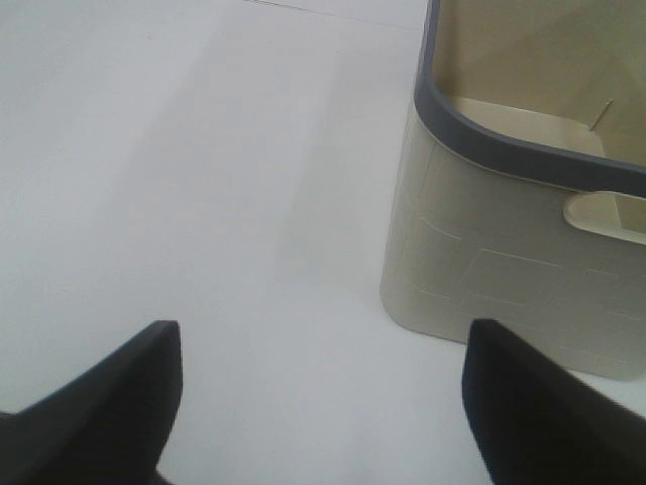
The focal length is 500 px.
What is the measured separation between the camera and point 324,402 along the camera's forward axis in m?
0.354

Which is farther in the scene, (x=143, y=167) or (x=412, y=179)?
(x=143, y=167)

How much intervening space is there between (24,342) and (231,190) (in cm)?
20.1

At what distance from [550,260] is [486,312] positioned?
0.075 m

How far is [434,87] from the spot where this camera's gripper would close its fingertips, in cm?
16.3

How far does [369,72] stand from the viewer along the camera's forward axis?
0.595 meters

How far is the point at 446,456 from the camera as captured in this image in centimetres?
34.0

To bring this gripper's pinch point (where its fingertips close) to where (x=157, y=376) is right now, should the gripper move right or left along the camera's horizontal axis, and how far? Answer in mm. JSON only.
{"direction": "left", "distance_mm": 34}

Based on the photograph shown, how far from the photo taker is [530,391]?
3.52 inches

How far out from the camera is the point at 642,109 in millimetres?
521

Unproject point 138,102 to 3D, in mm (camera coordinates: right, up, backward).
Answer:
(-192, 127, -529)

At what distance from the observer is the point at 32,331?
0.368 meters

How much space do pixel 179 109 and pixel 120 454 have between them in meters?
0.482

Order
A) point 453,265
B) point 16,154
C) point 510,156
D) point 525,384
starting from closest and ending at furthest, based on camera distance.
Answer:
point 525,384 < point 510,156 < point 453,265 < point 16,154

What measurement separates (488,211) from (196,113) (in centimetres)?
35.7

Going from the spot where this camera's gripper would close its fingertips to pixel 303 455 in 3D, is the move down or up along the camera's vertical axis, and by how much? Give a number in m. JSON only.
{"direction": "down", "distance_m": 0.119}

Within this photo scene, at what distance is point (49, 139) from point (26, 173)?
0.147 ft

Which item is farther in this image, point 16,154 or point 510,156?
point 16,154

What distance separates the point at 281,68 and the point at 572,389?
21.64 inches

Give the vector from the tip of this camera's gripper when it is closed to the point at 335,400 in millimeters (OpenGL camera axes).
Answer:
(8, -92, -235)

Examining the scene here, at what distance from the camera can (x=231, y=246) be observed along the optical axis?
1.405ft

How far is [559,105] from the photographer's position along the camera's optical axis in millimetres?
573

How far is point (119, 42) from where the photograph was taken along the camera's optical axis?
59.0cm

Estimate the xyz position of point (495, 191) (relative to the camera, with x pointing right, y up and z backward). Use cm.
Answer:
(8.6, 1.7, -25.3)

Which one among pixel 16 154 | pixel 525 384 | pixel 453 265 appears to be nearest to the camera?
pixel 525 384

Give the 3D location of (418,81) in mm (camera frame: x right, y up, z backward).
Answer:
(47, 71, -250)

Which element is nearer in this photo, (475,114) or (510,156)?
(510,156)
